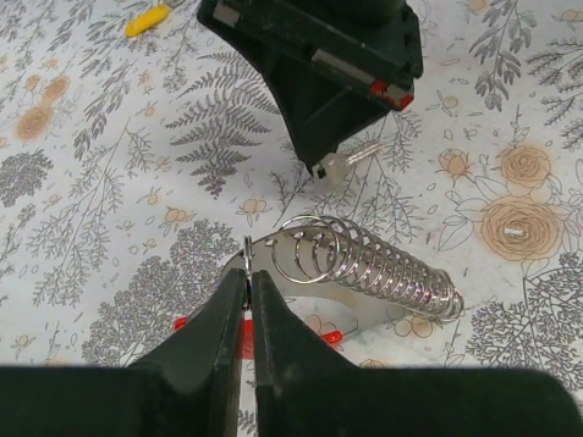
Query: What's the camera's distance to the surface at (102,40)? (Unit: centimeters) Answer in a sentence.
Result: That's 45 cm.
Query: distance camera the surface at (385,162)
(Unit: centimeters) Tell me briefly.
Result: 31 cm, roughly.
Query: The surface at (238,430) is how far from the camera? (Unit: centimeters) Answer in a sentence.
Result: I'd say 26 cm.
Query: Give the depth of the surface at (119,192) relative to the camera. (Unit: centimeters) Tell me briefly.
Result: Approximately 36 cm.
Query: What distance separates the surface at (440,221) from the camera? (Unit: centimeters) Tell me briefly.
Result: About 29 cm from the camera.
